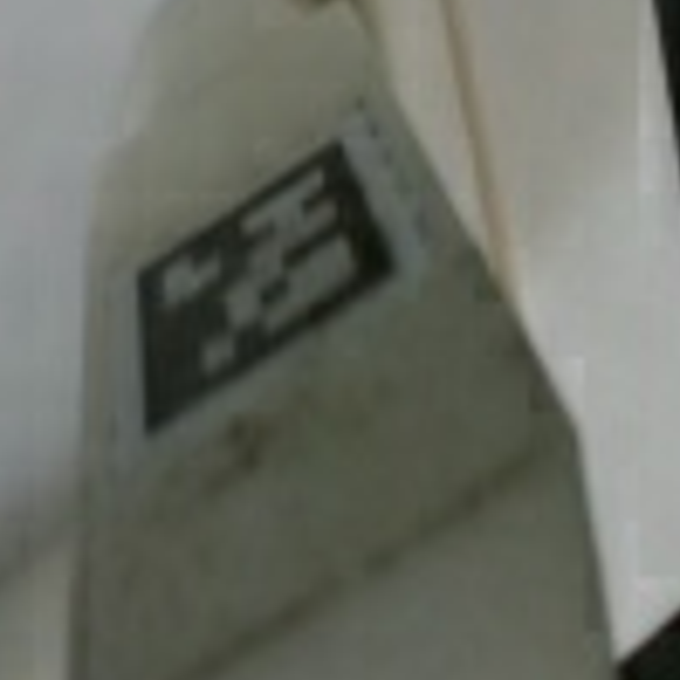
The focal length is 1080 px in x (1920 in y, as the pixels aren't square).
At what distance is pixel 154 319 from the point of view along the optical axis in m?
0.093

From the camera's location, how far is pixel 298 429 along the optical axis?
0.244 ft

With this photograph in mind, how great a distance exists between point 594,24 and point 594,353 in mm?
23

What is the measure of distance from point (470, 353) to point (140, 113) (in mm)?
77

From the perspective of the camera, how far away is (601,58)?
0.129 meters

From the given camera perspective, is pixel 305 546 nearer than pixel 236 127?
Yes

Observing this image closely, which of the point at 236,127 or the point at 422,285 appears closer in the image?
the point at 422,285

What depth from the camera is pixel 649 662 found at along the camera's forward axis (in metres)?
0.183

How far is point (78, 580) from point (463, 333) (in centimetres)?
2.8

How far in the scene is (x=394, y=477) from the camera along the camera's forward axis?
0.221 feet

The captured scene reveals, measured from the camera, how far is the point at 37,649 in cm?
14.1

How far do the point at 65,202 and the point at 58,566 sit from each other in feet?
0.094

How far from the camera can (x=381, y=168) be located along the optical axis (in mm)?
95

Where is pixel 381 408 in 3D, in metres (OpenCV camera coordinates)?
(0.003, 0.003, 0.072)

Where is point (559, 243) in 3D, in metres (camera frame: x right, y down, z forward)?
(0.026, -0.007, 0.133)

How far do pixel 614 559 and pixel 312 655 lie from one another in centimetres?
8.8

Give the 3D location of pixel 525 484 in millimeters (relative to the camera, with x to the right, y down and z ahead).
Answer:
(10, 5, 64)

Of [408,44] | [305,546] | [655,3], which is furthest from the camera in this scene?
[655,3]

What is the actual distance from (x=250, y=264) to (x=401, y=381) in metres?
0.023

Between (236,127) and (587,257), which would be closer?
(236,127)

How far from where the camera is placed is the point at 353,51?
11.5cm

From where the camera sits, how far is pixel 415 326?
7.7cm

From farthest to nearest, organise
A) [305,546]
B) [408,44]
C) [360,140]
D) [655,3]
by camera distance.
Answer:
[655,3]
[408,44]
[360,140]
[305,546]
